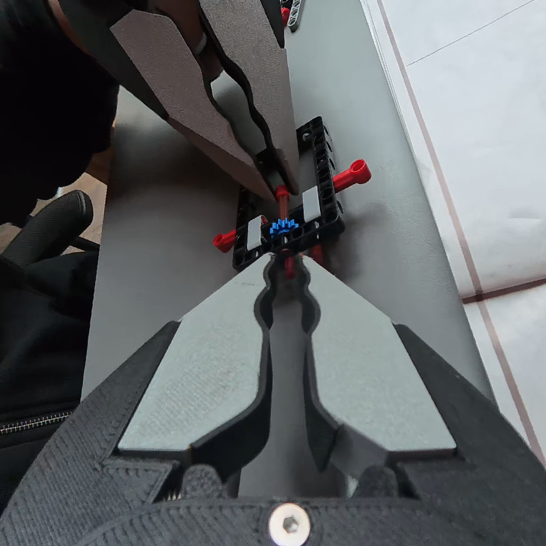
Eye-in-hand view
How far back from the lens is the spot at (516, 323) (cm)? Reply in plain English.

Roughly 11.2 cm.

If you measured from the camera, would the spot at (326, 53) or the spot at (447, 185) be closer? Reply in plain English.

The closer one is the spot at (447, 185).

From this vantage point, how far off is the spot at (127, 179) (cm)? Reply in plain English.

It's 31.4 cm away.

Compare the depth of the spot at (501, 265) and the spot at (240, 22); which is closer to the camera? Reply in plain English.

Looks like the spot at (501, 265).

How far from the camera would you say the spot at (219, 54) is (cm)? Reply in plain English.

16.1 cm from the camera.

Straight-line distance, the spot at (326, 53) to the spot at (219, 54) (cm)? Reply in plain English.

Best guess: 9.2 cm.

Kindly provide the distance between the spot at (516, 323) and the spot at (127, 179). In cm, please. Reply in plain English.

That's roughly 30.7 cm.

